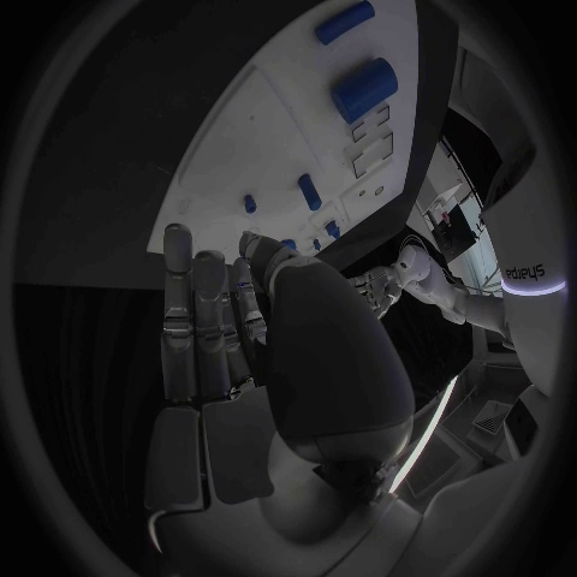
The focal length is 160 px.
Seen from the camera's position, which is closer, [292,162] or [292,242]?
[292,162]

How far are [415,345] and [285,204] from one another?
1399 mm

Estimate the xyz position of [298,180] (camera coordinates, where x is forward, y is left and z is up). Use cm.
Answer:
(17.9, -1.7, 10.3)

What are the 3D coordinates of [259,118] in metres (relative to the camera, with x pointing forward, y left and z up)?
(0.100, 0.020, 0.106)

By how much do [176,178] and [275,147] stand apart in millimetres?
97

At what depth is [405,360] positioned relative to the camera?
3.159 feet

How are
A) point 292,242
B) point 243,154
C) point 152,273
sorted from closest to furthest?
point 243,154, point 152,273, point 292,242

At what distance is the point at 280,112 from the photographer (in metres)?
0.102

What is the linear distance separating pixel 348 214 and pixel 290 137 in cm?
23.1

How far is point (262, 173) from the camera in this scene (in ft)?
0.489

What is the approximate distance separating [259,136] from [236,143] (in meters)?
0.020

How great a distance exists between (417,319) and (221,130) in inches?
61.48

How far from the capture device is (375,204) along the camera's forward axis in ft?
1.059

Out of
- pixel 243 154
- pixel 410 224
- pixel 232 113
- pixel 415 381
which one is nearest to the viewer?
pixel 232 113

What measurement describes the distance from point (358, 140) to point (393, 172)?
15.6 centimetres

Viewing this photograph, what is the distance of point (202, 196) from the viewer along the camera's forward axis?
0.136 meters

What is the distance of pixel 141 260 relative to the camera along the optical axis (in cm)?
17.4

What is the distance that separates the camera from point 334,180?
217mm

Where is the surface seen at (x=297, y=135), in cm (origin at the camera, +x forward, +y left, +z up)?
(12.6, -1.2, 11.5)

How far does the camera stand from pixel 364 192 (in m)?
0.263

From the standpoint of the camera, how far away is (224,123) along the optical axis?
0.298 ft

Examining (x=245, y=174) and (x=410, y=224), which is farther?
(x=410, y=224)

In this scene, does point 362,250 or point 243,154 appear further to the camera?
point 362,250
